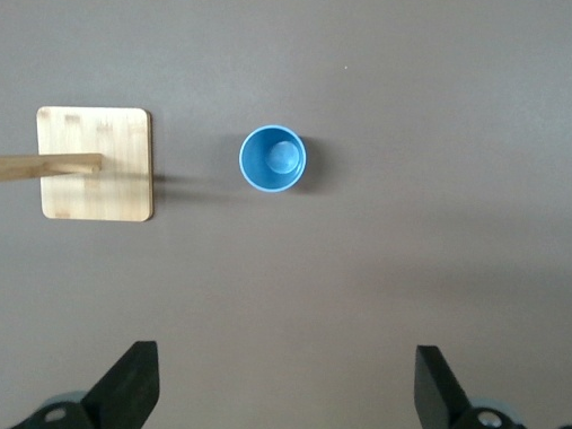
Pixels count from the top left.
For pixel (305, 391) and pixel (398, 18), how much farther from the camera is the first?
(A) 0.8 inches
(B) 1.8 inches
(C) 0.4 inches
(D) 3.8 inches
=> (D) 3.8 inches
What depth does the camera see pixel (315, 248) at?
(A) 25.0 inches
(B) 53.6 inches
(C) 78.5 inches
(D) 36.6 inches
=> (A) 25.0 inches
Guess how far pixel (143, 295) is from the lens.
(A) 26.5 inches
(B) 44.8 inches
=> (A) 26.5 inches
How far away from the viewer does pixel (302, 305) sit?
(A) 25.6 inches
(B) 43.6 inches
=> (A) 25.6 inches
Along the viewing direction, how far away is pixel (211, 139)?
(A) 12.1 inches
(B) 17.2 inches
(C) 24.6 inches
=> (C) 24.6 inches
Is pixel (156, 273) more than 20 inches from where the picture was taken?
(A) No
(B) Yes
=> (B) Yes
